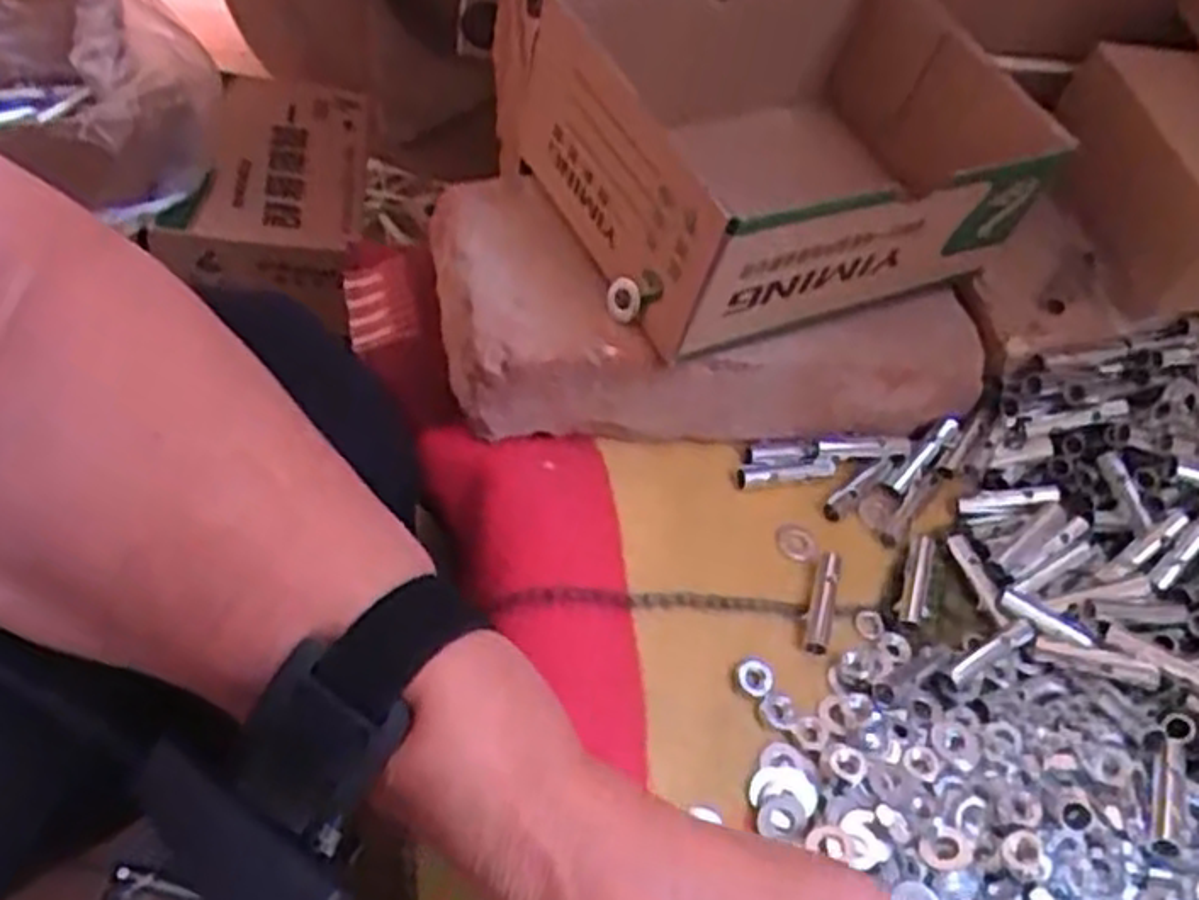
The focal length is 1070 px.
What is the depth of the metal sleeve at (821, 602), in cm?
42.0
